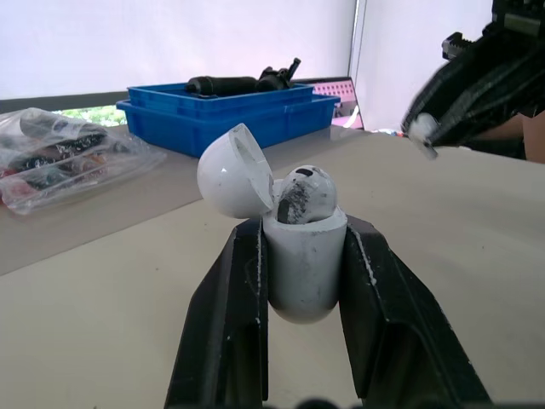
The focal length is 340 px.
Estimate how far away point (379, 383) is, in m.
0.065
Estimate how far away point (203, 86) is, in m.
0.575
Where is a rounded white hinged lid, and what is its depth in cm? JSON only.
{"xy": [233, 169], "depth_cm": 7.1}
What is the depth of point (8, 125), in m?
0.377
